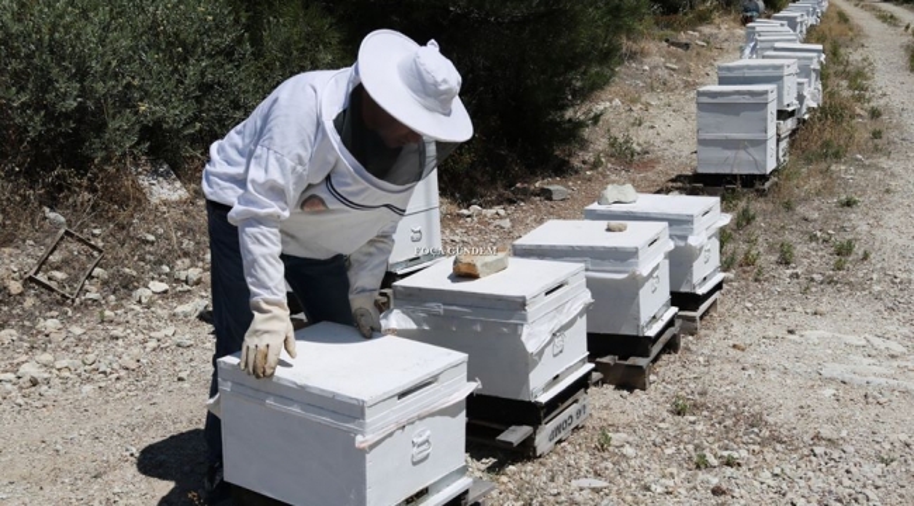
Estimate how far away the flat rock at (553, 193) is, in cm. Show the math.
Endpoints: (540, 192), (570, 192)
Physical size ~ 24.8 cm
Size in the image = 570 - 540 = 30 px
Focal length ~ 1040 px
Distance from the camera = focal length * physical size / size in the image = 1040 * 24.8 / 30 = 859.7 cm
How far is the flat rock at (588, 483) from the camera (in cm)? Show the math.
Endpoints: (571, 483), (609, 483)
Physical size ~ 13.4 cm
Size in the image = 609 - 571 = 38 px
Distance from the camera = focal length * physical size / size in the image = 1040 * 13.4 / 38 = 366.7 cm
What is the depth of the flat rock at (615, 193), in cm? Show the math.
Endpoints: (599, 196), (638, 193)
Physical size ~ 20.1 cm
Size in the image = sqrt((638 - 599)**2 + (196 - 193)**2) = 39 px
Distance from the camera = focal length * physical size / size in the image = 1040 * 20.1 / 39 = 536.0 cm
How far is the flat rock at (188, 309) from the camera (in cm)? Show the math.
Endpoints: (174, 314), (208, 302)
Physical size ~ 19.3 cm
Size in the image = sqrt((208 - 174)**2 + (314 - 302)**2) = 36 px
Distance from the camera = focal length * physical size / size in the image = 1040 * 19.3 / 36 = 557.6 cm
